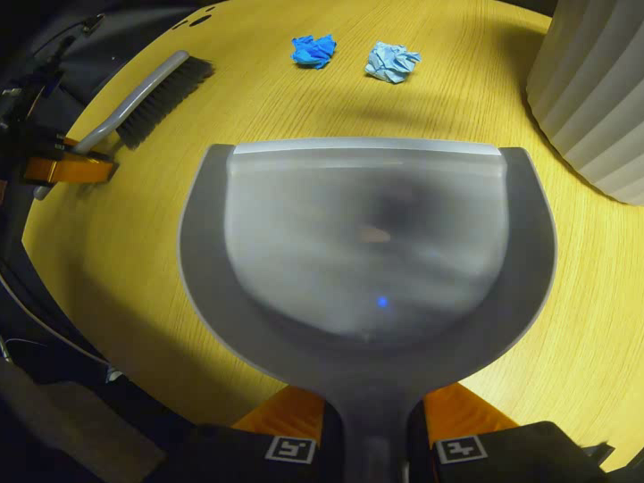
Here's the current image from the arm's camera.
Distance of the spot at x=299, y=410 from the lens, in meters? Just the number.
0.094
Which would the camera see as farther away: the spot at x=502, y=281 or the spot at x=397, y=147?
spot at x=397, y=147
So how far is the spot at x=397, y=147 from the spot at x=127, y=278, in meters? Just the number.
0.268
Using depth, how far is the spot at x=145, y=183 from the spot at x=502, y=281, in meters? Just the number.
0.325
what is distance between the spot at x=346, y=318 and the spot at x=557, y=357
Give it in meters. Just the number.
0.151
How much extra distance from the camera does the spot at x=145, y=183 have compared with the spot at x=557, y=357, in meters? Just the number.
0.125
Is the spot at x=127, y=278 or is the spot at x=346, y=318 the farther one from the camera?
spot at x=127, y=278
